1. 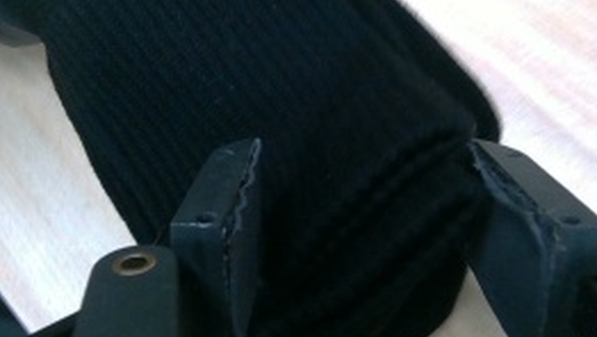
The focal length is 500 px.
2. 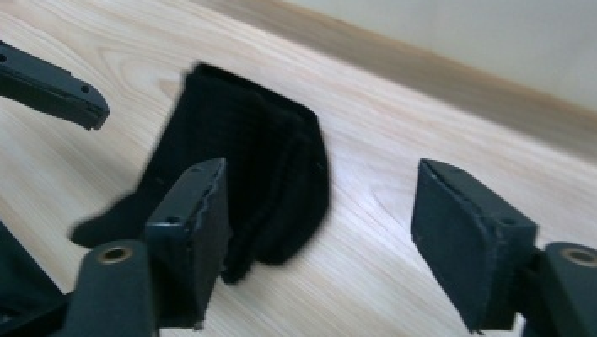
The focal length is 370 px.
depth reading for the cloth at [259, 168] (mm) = 178
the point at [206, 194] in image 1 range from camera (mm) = 80
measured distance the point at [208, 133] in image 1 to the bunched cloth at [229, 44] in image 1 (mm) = 21
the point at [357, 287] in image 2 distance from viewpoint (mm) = 161
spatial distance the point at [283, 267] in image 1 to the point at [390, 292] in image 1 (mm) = 21
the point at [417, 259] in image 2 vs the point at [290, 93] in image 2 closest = point at [417, 259] in image 2
